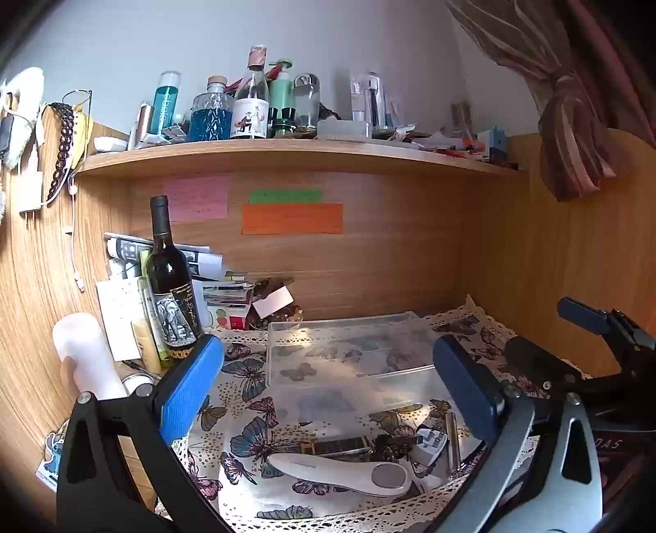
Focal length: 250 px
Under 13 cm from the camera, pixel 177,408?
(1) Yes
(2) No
1
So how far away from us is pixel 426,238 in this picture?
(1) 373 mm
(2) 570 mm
2
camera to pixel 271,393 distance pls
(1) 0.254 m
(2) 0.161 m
1
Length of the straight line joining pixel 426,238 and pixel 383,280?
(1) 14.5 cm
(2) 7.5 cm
1
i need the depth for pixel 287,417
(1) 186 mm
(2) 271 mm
2
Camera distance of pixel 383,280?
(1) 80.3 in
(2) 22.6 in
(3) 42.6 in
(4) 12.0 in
2
